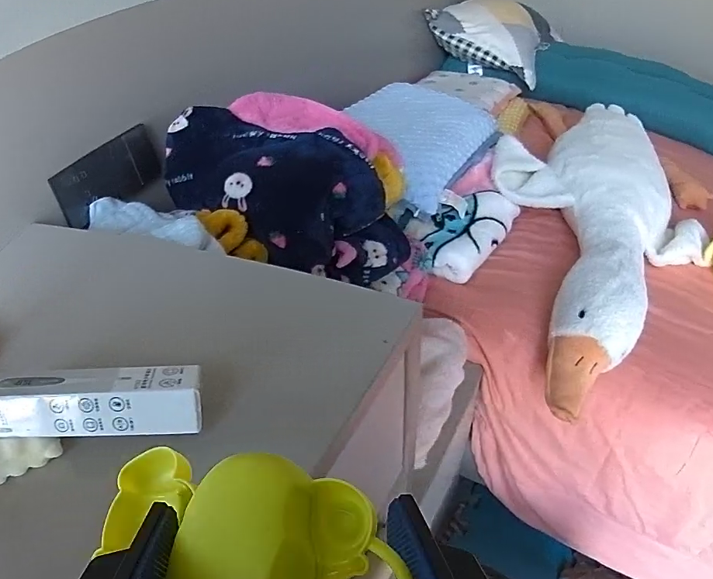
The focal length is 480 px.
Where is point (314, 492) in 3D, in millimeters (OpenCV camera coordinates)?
(-9, 44, 97)

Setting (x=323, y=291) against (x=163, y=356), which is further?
(x=323, y=291)

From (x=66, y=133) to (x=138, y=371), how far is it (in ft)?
1.519

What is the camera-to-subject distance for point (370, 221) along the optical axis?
1.832 ft

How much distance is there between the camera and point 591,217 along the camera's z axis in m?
0.750

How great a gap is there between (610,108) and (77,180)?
1.124 m

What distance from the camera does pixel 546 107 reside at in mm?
1391

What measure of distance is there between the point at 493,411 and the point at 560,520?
0.910 feet

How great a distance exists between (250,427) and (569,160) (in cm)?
84.9

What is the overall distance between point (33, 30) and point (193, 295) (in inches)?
17.63

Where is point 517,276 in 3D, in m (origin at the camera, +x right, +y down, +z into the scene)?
(0.261, -0.030, 0.748)

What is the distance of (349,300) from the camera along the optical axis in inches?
12.09

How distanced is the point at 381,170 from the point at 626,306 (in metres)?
0.374

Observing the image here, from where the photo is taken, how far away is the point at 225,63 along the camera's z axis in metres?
0.743

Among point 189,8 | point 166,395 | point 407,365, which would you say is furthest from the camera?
point 189,8

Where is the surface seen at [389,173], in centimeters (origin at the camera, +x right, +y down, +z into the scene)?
(4.8, -15.9, 63.7)

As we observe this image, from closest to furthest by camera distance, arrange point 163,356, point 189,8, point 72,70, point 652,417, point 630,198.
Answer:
1. point 163,356
2. point 72,70
3. point 652,417
4. point 189,8
5. point 630,198

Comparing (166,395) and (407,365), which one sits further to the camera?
(407,365)

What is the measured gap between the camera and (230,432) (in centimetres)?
23.2

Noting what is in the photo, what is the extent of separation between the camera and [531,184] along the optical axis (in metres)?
0.851

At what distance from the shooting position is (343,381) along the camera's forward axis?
0.254 metres

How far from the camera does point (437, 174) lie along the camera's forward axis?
0.771 metres

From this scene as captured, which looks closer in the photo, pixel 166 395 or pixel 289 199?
pixel 166 395
